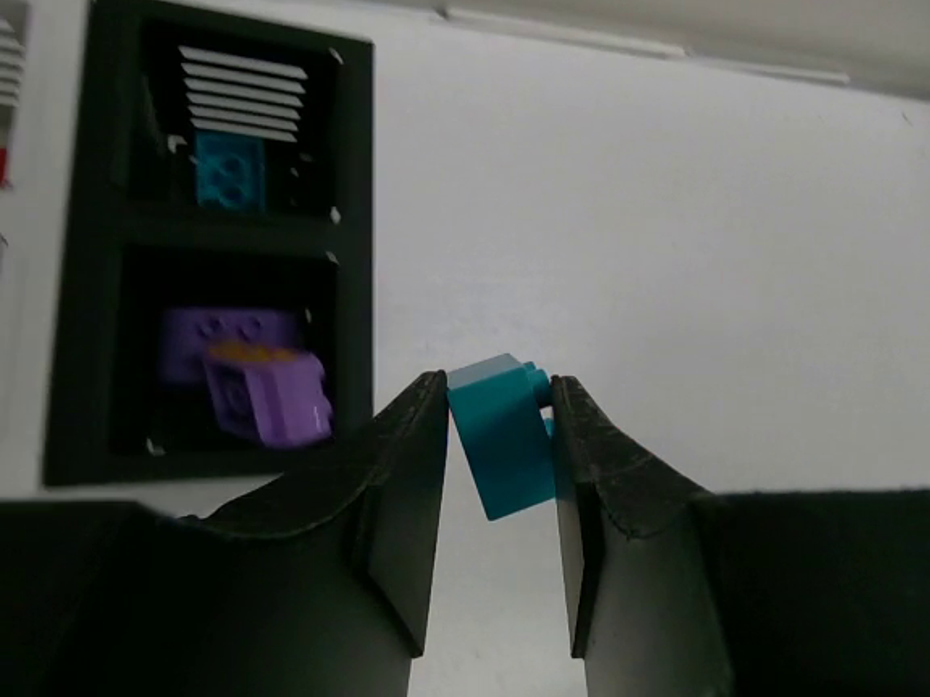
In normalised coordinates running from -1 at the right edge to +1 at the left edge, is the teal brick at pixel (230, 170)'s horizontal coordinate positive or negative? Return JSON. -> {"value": "positive"}
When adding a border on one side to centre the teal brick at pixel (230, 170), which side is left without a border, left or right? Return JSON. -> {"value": "right"}
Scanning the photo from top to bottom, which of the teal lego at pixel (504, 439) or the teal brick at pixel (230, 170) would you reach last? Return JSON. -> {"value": "the teal lego"}
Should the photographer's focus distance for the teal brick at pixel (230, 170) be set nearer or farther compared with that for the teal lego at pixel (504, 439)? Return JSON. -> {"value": "farther"}
